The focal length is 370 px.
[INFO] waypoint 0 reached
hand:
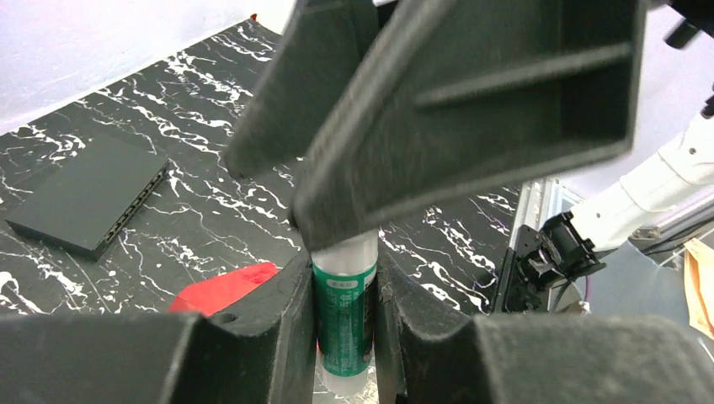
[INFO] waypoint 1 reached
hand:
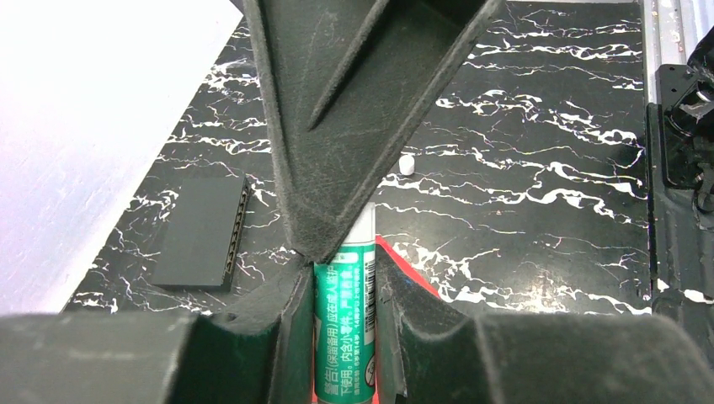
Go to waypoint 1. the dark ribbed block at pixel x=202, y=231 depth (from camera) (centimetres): 49
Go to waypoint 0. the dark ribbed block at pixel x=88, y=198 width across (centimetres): 11
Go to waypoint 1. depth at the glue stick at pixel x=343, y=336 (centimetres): 11
